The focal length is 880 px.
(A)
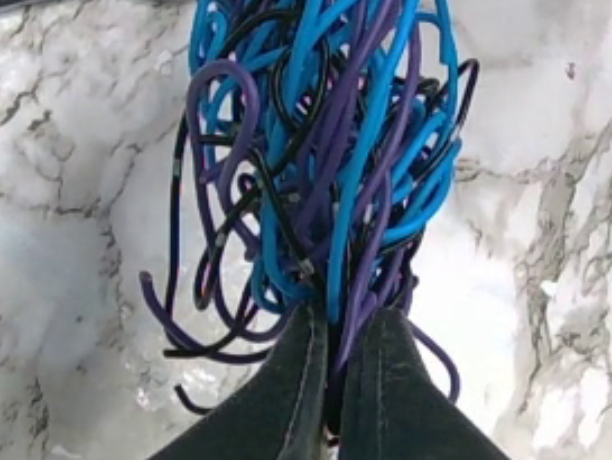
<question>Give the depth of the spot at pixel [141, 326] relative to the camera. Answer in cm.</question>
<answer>22.6 centimetres</answer>
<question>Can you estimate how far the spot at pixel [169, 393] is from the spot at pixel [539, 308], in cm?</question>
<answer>13.1 centimetres</answer>
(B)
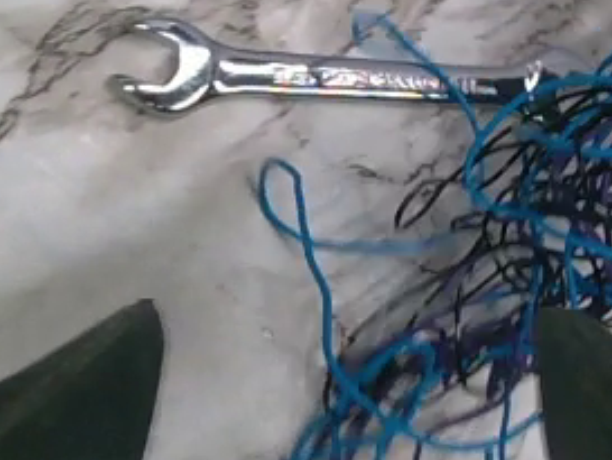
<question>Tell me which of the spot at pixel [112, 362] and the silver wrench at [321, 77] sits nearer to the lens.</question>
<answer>the spot at pixel [112, 362]</answer>
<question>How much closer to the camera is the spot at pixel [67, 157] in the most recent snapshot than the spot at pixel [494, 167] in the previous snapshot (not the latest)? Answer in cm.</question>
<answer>7.6 centimetres</answer>
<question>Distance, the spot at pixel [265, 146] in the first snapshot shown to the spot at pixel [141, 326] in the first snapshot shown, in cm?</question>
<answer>9.8 centimetres</answer>
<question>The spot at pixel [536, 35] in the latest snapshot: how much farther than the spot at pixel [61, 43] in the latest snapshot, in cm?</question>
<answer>5.5 centimetres</answer>
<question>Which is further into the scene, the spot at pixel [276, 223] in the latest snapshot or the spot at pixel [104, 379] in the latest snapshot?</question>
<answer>the spot at pixel [276, 223] in the latest snapshot</answer>
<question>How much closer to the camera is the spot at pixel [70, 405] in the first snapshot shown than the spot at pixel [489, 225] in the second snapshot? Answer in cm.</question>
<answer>4.4 centimetres</answer>
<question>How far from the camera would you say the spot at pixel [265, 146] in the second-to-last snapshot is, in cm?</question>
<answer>14.1 centimetres</answer>
